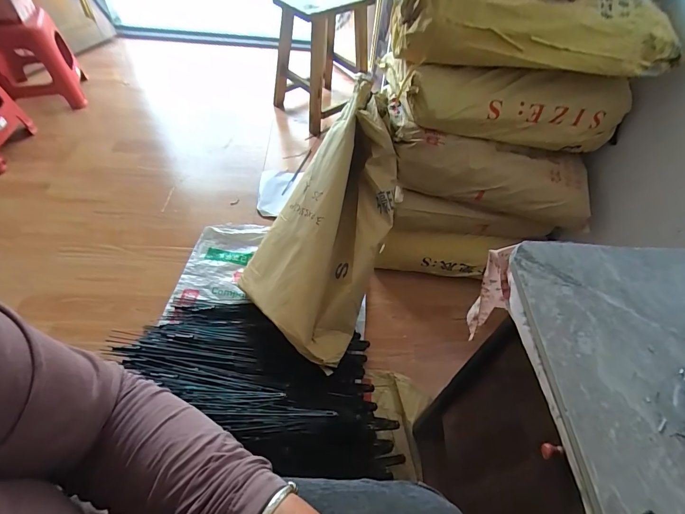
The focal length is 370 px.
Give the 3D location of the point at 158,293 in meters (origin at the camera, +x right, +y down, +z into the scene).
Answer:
(-0.618, 0.122, 1.259)

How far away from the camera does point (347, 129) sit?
102.4cm

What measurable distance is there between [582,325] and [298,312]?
2.200ft

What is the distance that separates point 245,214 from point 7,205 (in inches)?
40.78

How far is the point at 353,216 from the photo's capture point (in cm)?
113.0

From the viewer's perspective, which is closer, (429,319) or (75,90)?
(429,319)

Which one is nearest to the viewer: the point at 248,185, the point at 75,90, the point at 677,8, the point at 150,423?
the point at 150,423

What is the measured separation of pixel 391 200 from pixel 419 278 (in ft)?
1.275

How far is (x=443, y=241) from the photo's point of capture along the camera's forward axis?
125.6 centimetres

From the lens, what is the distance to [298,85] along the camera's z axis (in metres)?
1.910

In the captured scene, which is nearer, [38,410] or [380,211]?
[38,410]

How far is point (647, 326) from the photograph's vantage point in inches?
14.42

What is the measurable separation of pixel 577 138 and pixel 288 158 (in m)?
1.193

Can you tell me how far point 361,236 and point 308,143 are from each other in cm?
107.4

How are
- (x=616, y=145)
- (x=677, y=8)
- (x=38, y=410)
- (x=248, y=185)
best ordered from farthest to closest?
(x=248, y=185) → (x=616, y=145) → (x=677, y=8) → (x=38, y=410)

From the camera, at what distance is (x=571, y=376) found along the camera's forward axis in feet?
1.067

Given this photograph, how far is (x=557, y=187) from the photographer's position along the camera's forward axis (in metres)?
1.131

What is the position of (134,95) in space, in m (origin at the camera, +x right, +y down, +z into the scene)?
(-1.234, -0.958, 2.221)

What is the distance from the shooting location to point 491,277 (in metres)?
0.475

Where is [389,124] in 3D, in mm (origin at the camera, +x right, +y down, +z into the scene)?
(133, -373, 1058)

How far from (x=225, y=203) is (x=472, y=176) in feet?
3.217

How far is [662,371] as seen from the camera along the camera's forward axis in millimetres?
338

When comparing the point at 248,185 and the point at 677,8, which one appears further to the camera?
the point at 248,185
